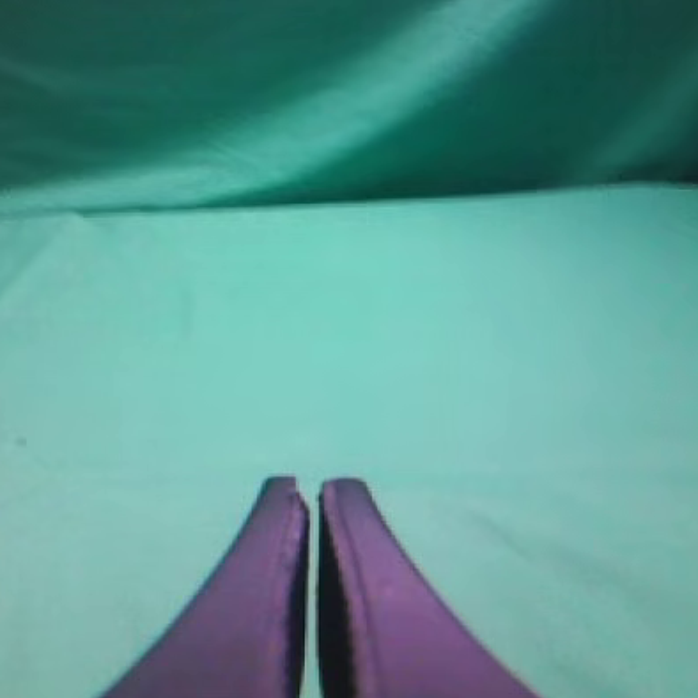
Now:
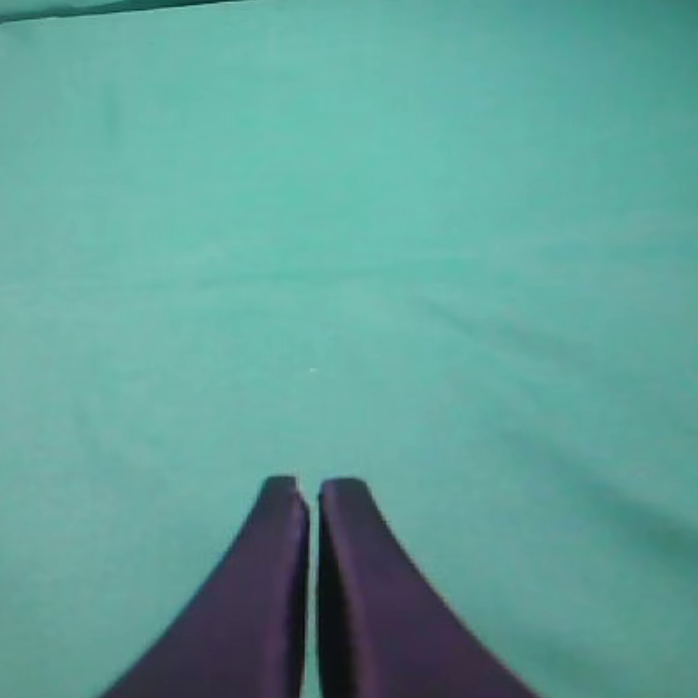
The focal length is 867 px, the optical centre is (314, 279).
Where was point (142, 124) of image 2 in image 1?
[212, 320]
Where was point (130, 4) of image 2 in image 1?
[207, 206]
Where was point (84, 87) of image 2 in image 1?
[159, 281]
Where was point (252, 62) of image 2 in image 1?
[317, 266]
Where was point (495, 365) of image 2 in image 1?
[551, 594]
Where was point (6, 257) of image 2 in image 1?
[76, 444]
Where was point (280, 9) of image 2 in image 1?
[345, 217]
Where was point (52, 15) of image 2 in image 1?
[134, 210]
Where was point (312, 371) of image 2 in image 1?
hidden
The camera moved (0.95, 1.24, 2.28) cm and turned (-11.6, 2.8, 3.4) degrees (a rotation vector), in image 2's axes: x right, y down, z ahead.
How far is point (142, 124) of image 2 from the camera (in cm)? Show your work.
Match in image 1: (212, 320)
Lens distortion: small
With the camera's turn undone = (212, 320) rotated by (11.6, -2.8, -3.4) degrees = (165, 150)
Shift in y = 150 - 124 = 26 px
Pixels from centre = 150 - 279 = -129 px
Depth = (focal length * move down - pixels from centre * move ahead) / shift = (867 * 1.24 - (-129) * 2.28) / 26 = (1075.08 - (-294.12)) / 26 = 1369.2 / 26 = 52.7 cm
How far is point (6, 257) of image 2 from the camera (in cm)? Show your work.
Match in image 1: (76, 444)
Lens distortion: small
With the camera's turn undone = (76, 444) rotated by (11.6, -2.8, -3.4) degrees = (40, 283)
Shift in x = 40 - 6 = 34 px
Pixels from centre = 40 - 314 = -274 px
Depth = (focal length * move right - pixels from centre * move ahead) / shift = (867 * 0.95 - (-274) * 2.28) / 34 = (823.65 - (-624.72)) / 34 = 1448.37 / 34 = 42.6 cm
